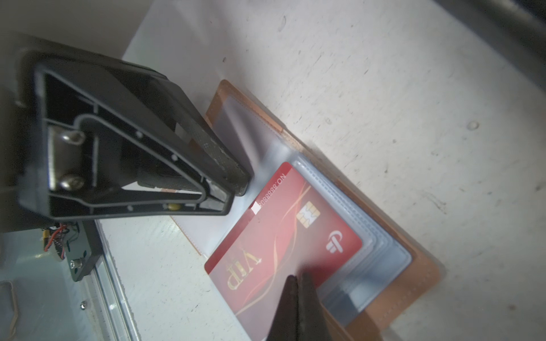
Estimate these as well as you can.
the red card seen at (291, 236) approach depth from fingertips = 1.5 centimeters
